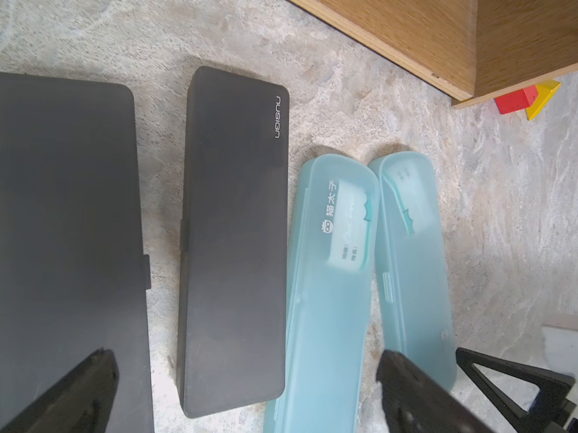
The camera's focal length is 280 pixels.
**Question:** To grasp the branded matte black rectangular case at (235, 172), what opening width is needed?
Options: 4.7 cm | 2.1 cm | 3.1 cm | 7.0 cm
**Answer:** 7.0 cm

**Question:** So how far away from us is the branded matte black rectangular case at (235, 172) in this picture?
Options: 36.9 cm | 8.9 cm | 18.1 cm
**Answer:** 18.1 cm

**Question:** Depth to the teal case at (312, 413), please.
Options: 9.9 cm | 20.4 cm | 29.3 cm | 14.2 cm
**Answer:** 20.4 cm

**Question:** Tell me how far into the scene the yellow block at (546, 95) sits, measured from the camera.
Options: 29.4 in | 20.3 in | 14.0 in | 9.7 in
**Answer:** 14.0 in

